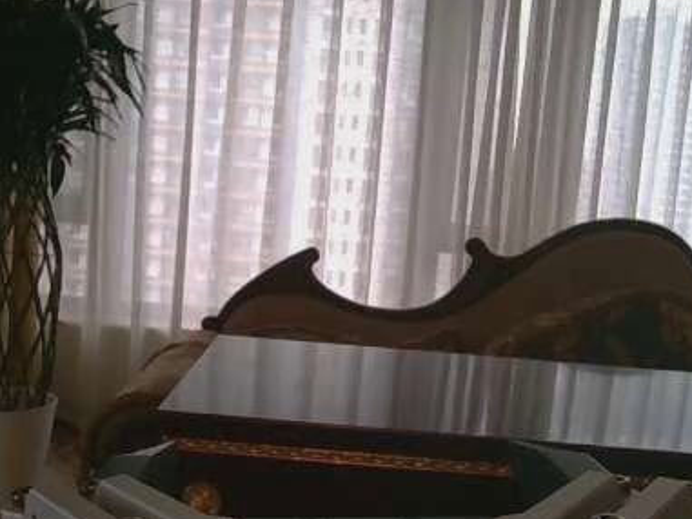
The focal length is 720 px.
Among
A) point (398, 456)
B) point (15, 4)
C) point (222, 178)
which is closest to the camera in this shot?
point (398, 456)

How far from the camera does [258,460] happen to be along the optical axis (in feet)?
2.427

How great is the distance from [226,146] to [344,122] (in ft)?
1.594

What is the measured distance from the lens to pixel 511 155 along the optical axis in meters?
2.988

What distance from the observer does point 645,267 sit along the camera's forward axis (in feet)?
7.782

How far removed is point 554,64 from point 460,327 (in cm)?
128.9

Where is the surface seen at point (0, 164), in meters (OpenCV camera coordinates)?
(-1.051, -0.291, 2.129)

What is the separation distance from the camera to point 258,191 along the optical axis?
9.560ft

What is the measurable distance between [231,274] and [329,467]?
7.337 feet

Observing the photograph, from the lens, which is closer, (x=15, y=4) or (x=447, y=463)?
(x=447, y=463)

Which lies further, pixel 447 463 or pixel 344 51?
pixel 344 51

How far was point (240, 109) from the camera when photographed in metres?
2.889

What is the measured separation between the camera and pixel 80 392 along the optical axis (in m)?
2.936

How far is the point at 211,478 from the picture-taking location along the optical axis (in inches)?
29.19

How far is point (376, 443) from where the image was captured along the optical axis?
742mm

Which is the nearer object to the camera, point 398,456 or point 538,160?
point 398,456

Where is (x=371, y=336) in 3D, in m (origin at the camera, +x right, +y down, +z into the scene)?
(0.077, 0.246, 2.282)

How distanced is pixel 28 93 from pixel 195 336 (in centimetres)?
87.3

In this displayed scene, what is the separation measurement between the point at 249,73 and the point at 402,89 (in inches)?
24.26

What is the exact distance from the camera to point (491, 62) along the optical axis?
116.44 inches

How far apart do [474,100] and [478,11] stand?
0.350m

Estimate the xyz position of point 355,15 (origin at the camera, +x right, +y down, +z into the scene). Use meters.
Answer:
(0.031, -0.973, 2.901)

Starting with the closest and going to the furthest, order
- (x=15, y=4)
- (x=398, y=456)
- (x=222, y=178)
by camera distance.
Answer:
(x=398, y=456), (x=15, y=4), (x=222, y=178)
